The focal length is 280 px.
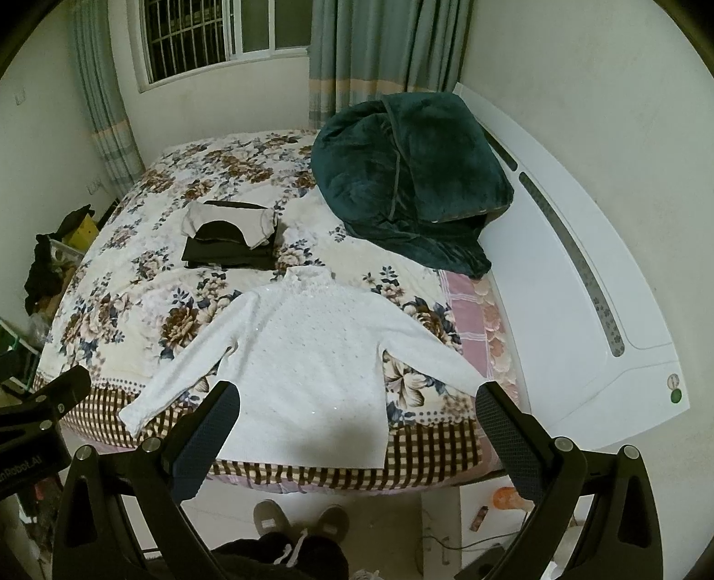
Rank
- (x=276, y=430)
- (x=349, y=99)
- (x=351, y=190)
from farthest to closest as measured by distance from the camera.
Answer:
(x=349, y=99), (x=351, y=190), (x=276, y=430)

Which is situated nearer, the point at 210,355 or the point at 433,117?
the point at 210,355

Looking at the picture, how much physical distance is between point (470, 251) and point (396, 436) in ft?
2.33

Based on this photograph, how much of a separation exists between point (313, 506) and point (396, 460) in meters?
0.56

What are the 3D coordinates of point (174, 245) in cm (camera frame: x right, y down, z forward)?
(-71.0, -18.2, 91.8)

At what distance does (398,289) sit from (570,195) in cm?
63.3

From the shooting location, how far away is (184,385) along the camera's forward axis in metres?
0.63

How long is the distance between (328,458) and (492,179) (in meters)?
1.02

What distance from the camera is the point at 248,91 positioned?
57.53 inches

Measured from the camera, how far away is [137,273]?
83.3 centimetres

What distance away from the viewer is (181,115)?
151.4 cm

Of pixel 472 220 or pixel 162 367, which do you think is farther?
pixel 472 220

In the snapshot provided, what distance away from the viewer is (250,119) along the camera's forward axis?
1621 millimetres

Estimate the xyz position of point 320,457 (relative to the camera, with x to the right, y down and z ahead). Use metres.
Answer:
(-0.087, 0.396, 0.576)

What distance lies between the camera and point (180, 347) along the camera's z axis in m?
0.70

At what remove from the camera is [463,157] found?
35.91 inches

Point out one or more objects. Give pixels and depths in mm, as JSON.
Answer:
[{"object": "white headboard", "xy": [584, 284], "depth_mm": 566}, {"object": "floral bed", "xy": [131, 284], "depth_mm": 801}, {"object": "white knit sweater", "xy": [310, 353], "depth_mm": 727}, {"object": "dark green blanket", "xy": [410, 174], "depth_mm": 1007}]

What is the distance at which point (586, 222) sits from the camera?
564 millimetres
